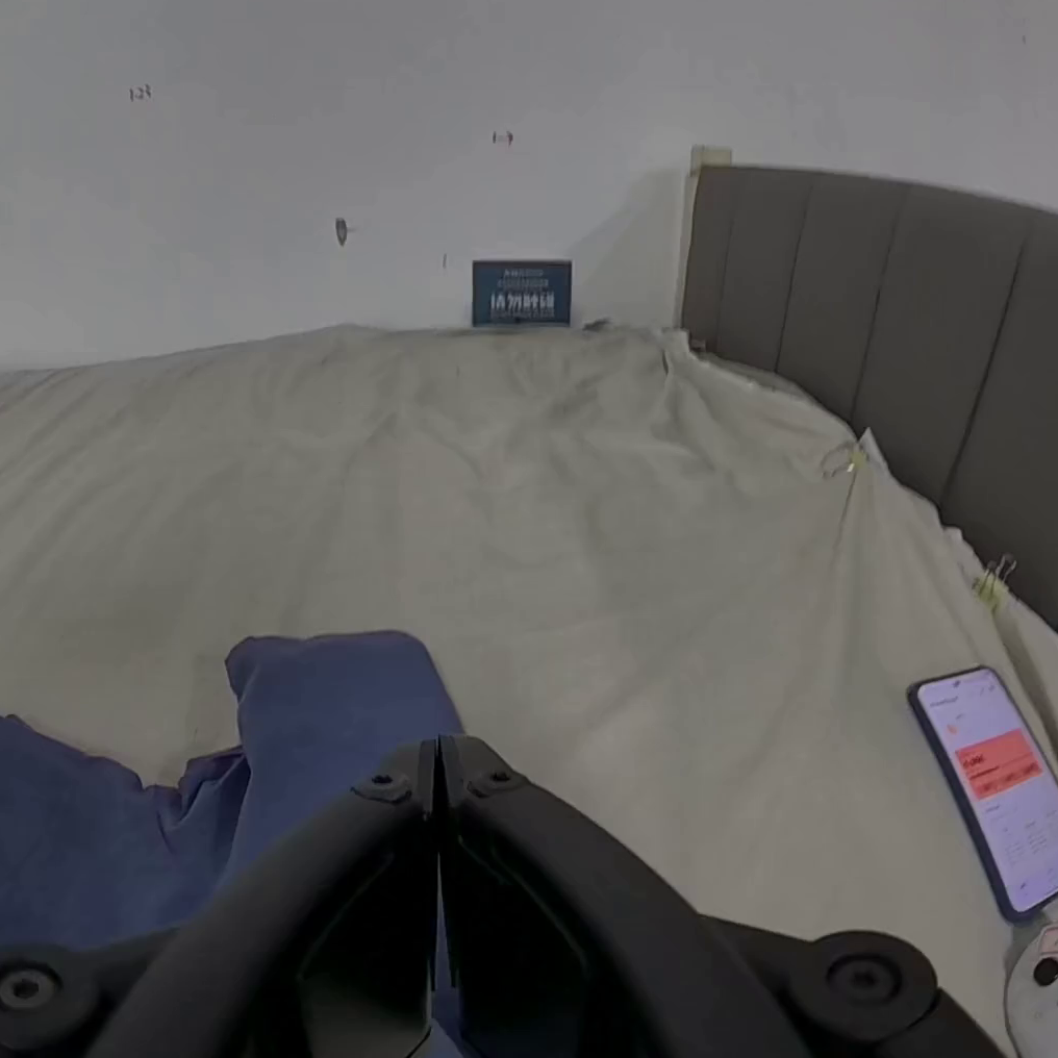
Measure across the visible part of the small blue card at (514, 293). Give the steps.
True size ~ 17.6 cm
Edges: (473, 293), (571, 293)
Size in pixels = 571 - 473 = 98 px
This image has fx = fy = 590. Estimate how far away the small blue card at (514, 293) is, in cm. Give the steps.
Depth = focal length * true size / size in pixels = 590 * 17.6 / 98 = 106.0 cm
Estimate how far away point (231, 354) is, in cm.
87.6
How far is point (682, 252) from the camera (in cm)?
92.7
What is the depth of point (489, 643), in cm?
34.1
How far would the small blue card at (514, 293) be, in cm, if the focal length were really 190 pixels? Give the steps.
Depth = focal length * true size / size in pixels = 190 * 17.6 / 98 = 34.1 cm
